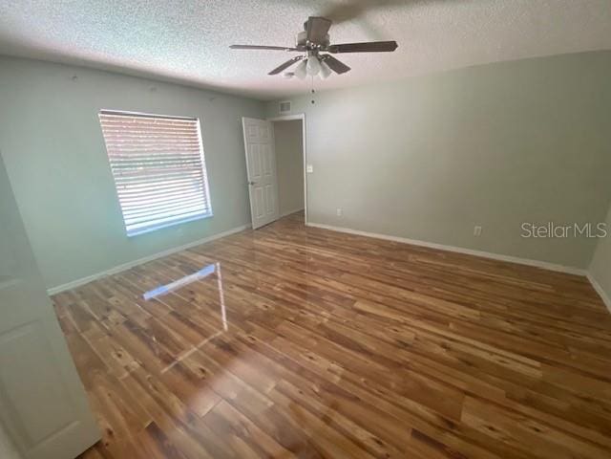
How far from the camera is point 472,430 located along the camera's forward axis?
4.58ft

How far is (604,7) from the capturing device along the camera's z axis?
1.80 meters

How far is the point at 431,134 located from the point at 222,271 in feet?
11.6

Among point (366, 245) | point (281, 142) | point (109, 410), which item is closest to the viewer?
point (109, 410)

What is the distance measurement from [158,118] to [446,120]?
13.5 ft

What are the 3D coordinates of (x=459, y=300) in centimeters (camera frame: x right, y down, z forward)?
(159, 73, 260)

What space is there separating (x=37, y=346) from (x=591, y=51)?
200 inches

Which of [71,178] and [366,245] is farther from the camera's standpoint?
[366,245]

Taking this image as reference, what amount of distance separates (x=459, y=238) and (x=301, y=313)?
2783 mm

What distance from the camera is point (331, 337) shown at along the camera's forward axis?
213 cm

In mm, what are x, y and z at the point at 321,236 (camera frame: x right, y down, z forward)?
(293, 133, 4688)

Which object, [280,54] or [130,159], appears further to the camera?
[130,159]

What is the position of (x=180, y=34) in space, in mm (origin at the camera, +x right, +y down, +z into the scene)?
(-1065, -1660, 2154)

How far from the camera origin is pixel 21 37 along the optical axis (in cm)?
210

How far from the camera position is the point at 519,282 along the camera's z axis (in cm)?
294

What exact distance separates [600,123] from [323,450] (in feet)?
13.6

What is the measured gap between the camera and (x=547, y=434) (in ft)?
4.49

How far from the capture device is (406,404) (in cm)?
155

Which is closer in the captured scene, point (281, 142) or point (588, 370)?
point (588, 370)

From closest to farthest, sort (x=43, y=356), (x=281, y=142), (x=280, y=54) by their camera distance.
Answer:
(x=43, y=356) < (x=280, y=54) < (x=281, y=142)

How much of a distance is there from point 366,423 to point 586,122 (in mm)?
3843

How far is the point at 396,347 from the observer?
78.8 inches

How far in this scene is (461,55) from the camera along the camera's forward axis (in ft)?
9.27
